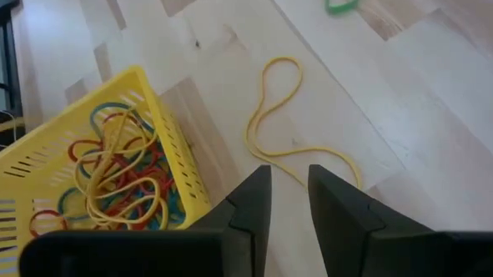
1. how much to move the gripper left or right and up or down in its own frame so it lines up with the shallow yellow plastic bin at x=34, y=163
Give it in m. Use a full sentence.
The alignment correction needed for the shallow yellow plastic bin at x=34, y=163 in the gripper's own frame is 0.181 meters to the left and 0.038 meters down.
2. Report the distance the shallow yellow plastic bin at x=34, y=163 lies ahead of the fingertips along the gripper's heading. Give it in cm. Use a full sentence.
The along-axis distance from the fingertips to the shallow yellow plastic bin at x=34, y=163 works out to 8.1 centimeters.
